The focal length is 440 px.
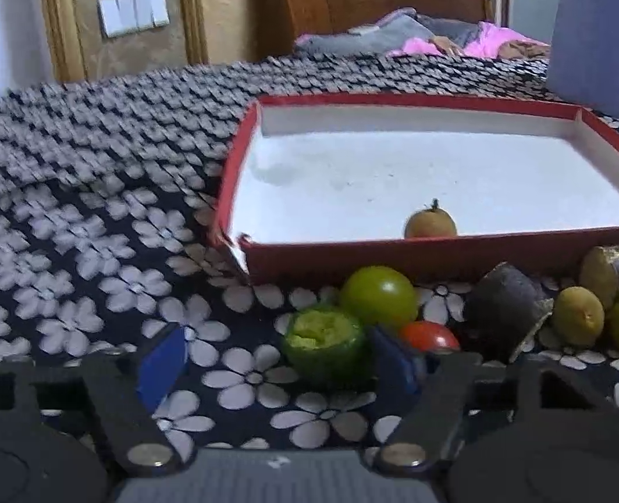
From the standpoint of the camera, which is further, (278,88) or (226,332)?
(278,88)

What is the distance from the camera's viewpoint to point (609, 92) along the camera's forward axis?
44.2 centimetres

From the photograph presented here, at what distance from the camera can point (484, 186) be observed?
285 millimetres

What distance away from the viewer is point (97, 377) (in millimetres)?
79

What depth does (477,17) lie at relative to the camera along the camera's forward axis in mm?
2051

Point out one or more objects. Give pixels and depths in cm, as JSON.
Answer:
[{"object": "red tomato", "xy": [429, 336], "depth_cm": 16.3}, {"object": "blue kettle", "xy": [606, 29], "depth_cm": 40.7}, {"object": "cut green fruit", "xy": [324, 342], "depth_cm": 15.7}, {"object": "small brown fruit", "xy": [431, 223], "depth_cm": 21.3}, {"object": "yellow-green fruit", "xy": [580, 317], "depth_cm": 17.0}]

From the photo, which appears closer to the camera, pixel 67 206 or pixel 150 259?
pixel 150 259

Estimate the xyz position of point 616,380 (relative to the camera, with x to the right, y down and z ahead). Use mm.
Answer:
(133, 57, 146)

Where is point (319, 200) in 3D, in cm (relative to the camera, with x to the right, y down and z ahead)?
(0.6, -3.2, 27.2)

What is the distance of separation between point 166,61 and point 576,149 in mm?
927

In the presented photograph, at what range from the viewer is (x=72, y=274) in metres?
0.217

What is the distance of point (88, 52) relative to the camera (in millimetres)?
782

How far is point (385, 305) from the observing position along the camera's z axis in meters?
0.170

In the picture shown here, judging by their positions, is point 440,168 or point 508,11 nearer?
point 440,168

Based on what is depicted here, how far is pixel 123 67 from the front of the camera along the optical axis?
866 mm

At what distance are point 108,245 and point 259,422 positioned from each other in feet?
0.490

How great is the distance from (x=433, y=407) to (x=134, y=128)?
0.415 metres

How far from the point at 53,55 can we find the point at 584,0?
95.7 centimetres
